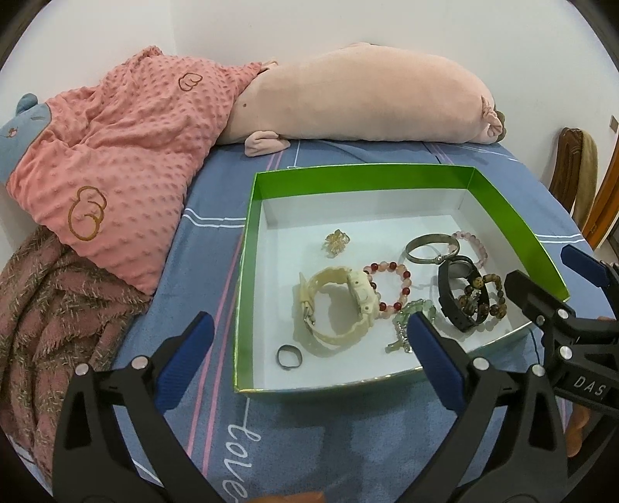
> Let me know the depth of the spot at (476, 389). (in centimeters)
The camera is 5.0 centimeters from the spot at (476, 389).
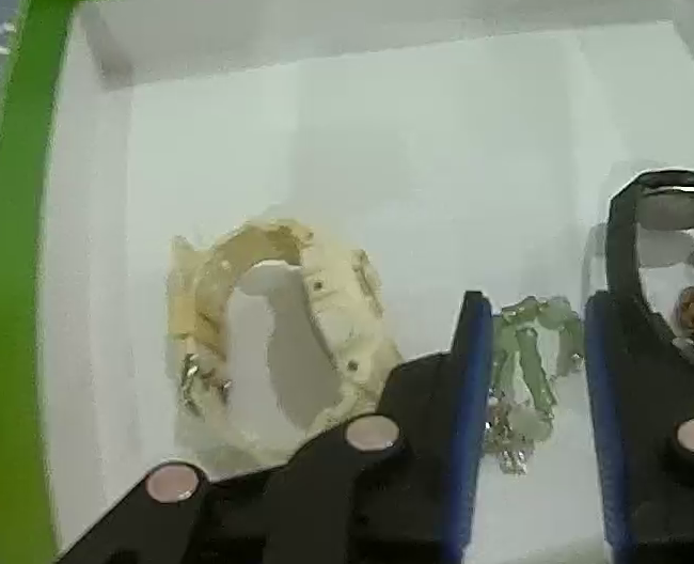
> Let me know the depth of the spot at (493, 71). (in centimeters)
The camera is 23.6 centimeters from the spot at (493, 71).
